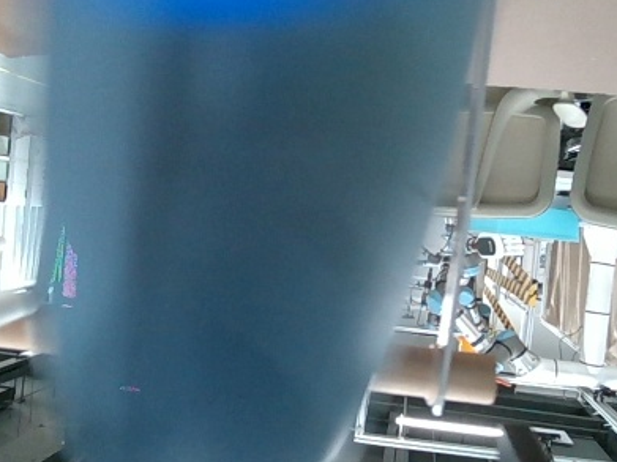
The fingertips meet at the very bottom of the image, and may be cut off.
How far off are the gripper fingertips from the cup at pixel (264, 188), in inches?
Roughly 4.0 inches.
